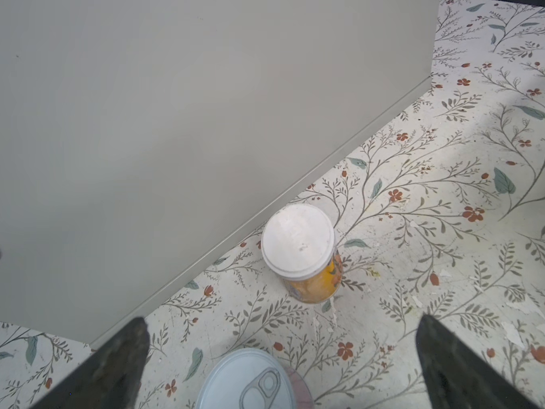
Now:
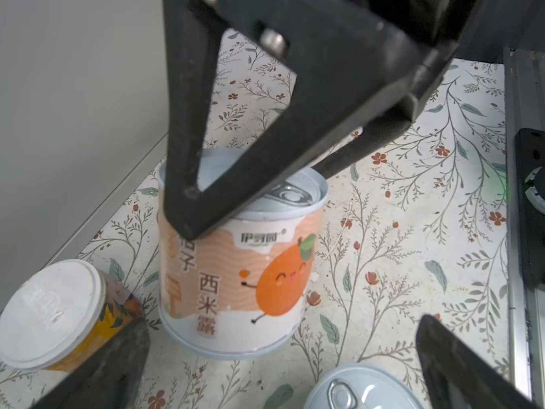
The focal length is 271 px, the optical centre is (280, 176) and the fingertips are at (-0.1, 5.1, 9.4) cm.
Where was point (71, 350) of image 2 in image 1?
[308, 277]
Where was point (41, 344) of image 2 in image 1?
[291, 263]
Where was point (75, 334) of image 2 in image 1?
[314, 268]
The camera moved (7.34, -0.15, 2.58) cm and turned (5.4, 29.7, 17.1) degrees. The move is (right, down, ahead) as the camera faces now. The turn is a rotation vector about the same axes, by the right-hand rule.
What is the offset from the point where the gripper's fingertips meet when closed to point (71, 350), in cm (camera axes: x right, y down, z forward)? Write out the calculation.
Same point in image 1: (308, 277)
Lens distortion: small
Corrected for the turn = (308, 277) rotated by (-5.4, -29.7, -17.1) degrees = (198, 322)
Parallax in x = 198 - 71 = 127 px
Pixels from centre = 198 - 280 = -82 px
Depth = (focal length · move right - pixels from centre · move ahead) / parallax = (271 · 7.34 - (-82) · 2.58) / 127 = (1989.14 - (-211.56)) / 127 = 2200.7 / 127 = 17.3 cm
Right of the camera ≈ -13.5 cm
Down from the camera ≈ 10.4 cm
From the fingertips = (right, down, depth) - fingertips = (-13.5, 10.4, 17.3) - (-0.1, 5.1, 9.4) = (-13.4, 5.3, 7.9) cm
Is that point where the fingertips would close? no
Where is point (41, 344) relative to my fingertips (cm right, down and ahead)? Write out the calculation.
Same point in image 1: (291, 263)
Lens distortion: small
Corrected for the turn = (291, 263) rotated by (-5.4, -29.7, -17.1) degrees = (175, 317)
Parallax in x = 175 - 41 = 134 px
Pixels from centre = 175 - 280 = -105 px
Depth = (focal length · move right - pixels from centre · move ahead) / parallax = (271 · 7.34 - (-105) · 2.58) / 134 = (1989.14 - (-270.9)) / 134 = 2260.04 / 134 = 16.9 cm
Right of the camera ≈ -15.0 cm
Down from the camera ≈ 9.8 cm
From the fingertips = (right, down, depth) - fingertips = (-15.0, 9.8, 16.9) - (-0.1, 5.1, 9.4) = (-14.9, 4.7, 7.5) cm
Is that point where the fingertips would close? no
